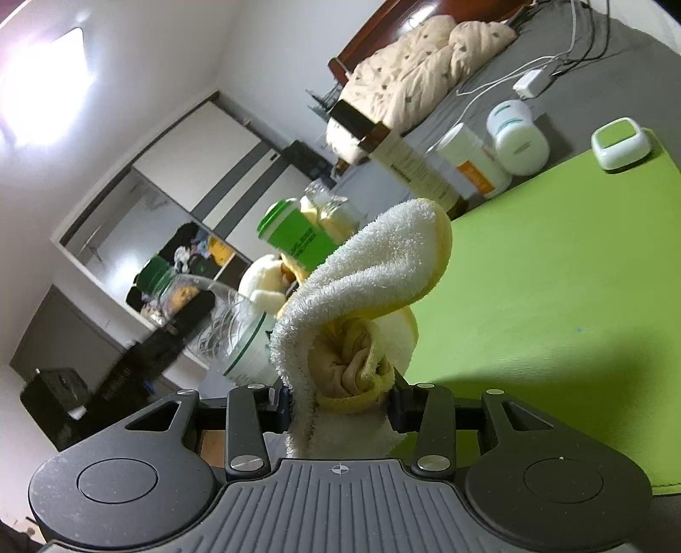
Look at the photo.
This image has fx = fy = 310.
depth check: the surface at [383, 62] vs the surface at [421, 32], which is farther
surface at [383, 62]
how far between the surface at [529, 130] and the surface at [189, 132]
Answer in inches. Leave out the unit.
118.1
Quick one: depth of the surface at [214, 409]? Answer in inches. Leave out the unit.
3.4
is the camera less than 40 inches away from the surface at [189, 132]
no
How far does the surface at [382, 303] lie from the point of view of this shot? Answer in inches. Leave out the unit.
3.8
Next, the distance between the surface at [223, 152] and the surface at [382, 303]. Answer in inches. Leave out the unit.
118.3
How far away does the surface at [223, 152] sit from the point where this was shot? Answer in inches. Leave out the unit.
101.5
From the camera, how far is the surface at [529, 130]? Answer in inches. Leave out the unit.
10.0
